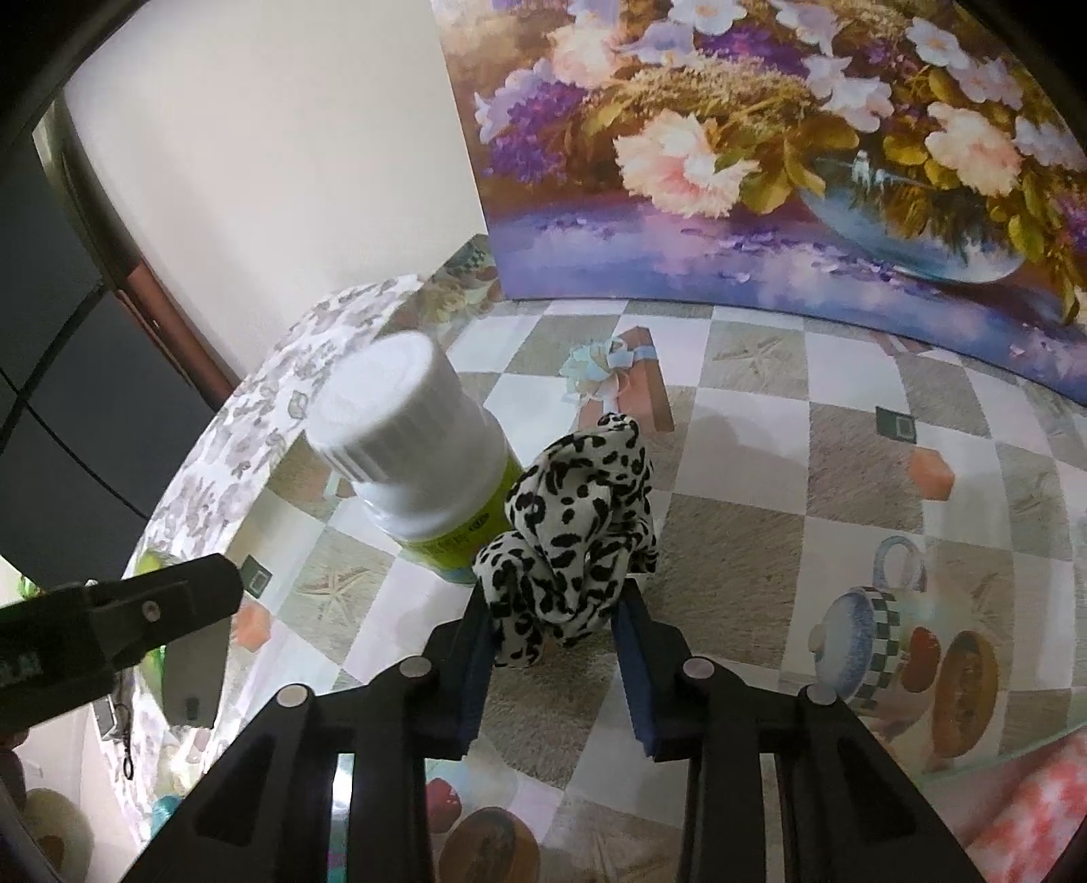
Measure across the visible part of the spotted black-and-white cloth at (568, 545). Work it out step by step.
Physical size ≈ 4.0 cm
Edges: (510, 493), (620, 591)
Size in the image = sqrt((620 - 510)^2 + (591 - 493)^2) = 147 px
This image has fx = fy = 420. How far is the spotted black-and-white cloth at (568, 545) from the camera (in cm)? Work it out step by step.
Depth = focal length * physical size / size in the image = 420 * 4.0 / 147 = 11.4 cm
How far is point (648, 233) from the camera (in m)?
0.233
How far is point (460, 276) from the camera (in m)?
0.340
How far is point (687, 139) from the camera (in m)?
0.176
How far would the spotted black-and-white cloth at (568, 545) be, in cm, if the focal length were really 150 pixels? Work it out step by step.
Depth = focal length * physical size / size in the image = 150 * 4.0 / 147 = 4.1 cm
